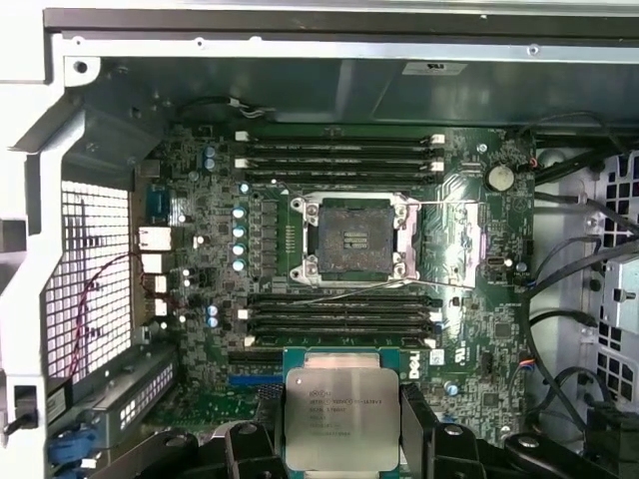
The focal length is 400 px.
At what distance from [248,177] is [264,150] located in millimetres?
26

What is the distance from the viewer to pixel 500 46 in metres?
0.162

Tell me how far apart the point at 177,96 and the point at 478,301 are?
0.879ft

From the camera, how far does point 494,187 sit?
1.011ft

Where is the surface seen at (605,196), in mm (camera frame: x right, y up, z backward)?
(236, 39, -321)

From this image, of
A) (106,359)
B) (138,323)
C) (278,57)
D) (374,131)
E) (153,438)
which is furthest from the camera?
(374,131)

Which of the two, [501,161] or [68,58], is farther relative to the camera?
[501,161]

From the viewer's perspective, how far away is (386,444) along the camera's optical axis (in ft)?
0.477

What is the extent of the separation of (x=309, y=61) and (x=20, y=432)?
20.4 centimetres

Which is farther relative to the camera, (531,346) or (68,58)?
(531,346)

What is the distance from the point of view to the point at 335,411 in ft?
0.481

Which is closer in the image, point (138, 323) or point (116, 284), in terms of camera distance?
point (116, 284)

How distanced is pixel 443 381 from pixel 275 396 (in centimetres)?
22.4

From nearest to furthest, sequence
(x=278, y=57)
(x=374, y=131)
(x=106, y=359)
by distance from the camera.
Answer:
(x=278, y=57), (x=106, y=359), (x=374, y=131)

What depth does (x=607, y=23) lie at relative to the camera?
161mm

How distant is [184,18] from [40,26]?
0.058 m

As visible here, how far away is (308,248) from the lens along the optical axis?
31.3 cm

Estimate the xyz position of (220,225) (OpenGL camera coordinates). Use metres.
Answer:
(-0.077, 0.015, -0.314)

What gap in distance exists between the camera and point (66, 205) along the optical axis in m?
0.205

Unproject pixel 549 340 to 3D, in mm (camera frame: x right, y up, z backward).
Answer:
(198, -83, -334)

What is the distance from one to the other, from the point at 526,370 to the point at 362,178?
212 mm

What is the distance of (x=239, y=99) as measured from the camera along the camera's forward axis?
10.23 inches

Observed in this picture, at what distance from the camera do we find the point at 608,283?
247mm
